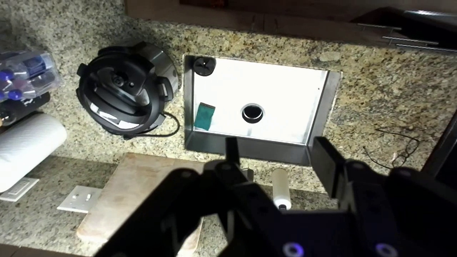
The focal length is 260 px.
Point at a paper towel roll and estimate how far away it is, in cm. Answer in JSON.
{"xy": [34, 137], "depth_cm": 92.7}
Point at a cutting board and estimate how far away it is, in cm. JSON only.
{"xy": [141, 170], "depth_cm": 104.7}
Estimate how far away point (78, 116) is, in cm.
103.8
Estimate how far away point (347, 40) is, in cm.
83.5
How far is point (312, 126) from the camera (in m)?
1.10
